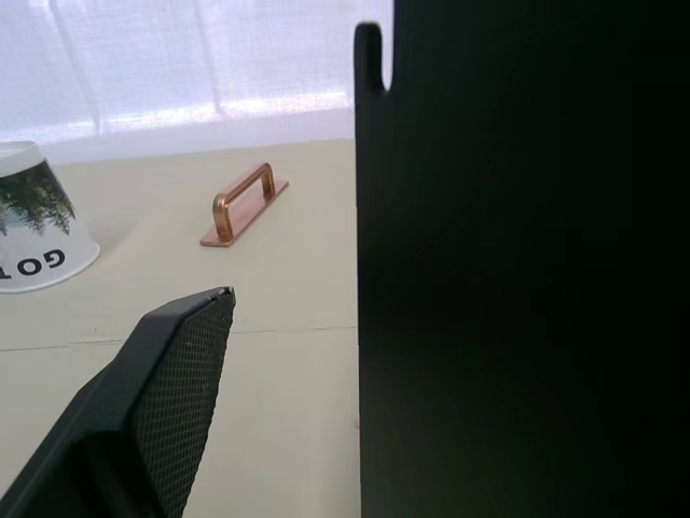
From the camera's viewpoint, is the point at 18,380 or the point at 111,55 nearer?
the point at 18,380

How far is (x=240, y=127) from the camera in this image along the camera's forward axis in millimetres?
658

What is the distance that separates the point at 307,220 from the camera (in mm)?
361

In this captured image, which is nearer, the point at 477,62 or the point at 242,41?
the point at 477,62

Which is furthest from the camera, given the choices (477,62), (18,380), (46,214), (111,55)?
(111,55)

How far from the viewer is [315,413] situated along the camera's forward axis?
0.187 m

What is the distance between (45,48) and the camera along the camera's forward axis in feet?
1.955

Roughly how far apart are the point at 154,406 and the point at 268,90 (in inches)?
25.34

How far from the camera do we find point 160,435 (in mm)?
62

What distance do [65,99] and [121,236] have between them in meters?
0.402

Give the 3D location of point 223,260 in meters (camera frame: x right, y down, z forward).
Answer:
(-0.089, 0.002, 0.315)

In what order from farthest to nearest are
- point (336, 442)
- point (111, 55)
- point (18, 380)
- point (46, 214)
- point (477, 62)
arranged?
point (111, 55)
point (46, 214)
point (18, 380)
point (336, 442)
point (477, 62)

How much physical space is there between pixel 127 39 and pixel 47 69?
0.128 meters

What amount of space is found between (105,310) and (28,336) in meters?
0.043

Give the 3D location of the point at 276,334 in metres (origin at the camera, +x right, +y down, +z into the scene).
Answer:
(-0.037, 0.042, 0.237)

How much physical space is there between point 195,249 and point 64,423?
0.951 ft

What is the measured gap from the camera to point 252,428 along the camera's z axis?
0.602 feet

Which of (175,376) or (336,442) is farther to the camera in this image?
(336,442)

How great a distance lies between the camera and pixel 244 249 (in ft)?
1.075

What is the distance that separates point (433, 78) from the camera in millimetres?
56

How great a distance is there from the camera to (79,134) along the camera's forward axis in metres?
0.650

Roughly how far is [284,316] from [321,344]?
3.6cm

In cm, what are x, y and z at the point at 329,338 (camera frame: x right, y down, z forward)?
(-0.8, 4.3, 23.0)
